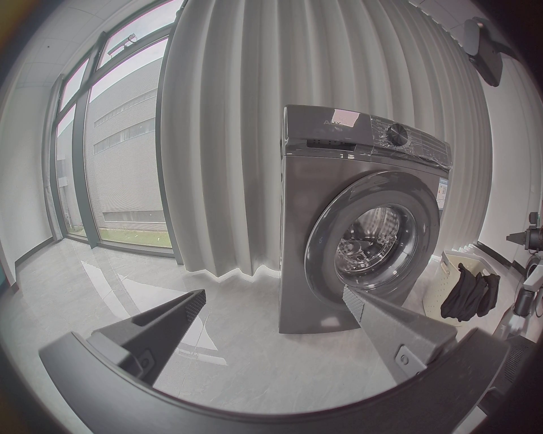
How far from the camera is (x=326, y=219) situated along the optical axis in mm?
333

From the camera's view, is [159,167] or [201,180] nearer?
[201,180]

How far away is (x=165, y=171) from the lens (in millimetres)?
698

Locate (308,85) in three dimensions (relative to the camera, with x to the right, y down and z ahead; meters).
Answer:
(0.199, -0.696, 0.599)

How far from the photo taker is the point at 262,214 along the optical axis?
835 millimetres

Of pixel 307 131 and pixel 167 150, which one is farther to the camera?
pixel 167 150

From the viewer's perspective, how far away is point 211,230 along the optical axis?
794 mm

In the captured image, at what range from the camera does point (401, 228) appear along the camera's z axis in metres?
0.401

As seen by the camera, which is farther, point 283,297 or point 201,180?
point 201,180

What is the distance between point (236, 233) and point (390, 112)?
3.773 ft

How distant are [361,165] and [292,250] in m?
0.287

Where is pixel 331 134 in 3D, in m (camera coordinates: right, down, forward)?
(0.138, -0.188, 0.293)

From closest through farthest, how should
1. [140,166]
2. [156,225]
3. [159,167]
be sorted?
[159,167], [140,166], [156,225]

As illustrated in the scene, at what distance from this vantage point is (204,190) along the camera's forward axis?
28.26 inches

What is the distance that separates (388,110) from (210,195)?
1.105 metres

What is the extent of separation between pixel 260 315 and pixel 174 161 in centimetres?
94.9

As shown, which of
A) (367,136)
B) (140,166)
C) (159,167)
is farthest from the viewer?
(140,166)

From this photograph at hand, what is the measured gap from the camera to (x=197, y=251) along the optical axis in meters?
0.906

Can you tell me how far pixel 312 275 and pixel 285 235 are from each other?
0.137 metres

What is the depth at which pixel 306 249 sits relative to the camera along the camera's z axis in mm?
365

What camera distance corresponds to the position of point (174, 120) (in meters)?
0.627

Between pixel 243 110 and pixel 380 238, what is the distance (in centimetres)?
82.0

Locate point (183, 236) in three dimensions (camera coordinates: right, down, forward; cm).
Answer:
(-55.4, 12.2, 84.1)
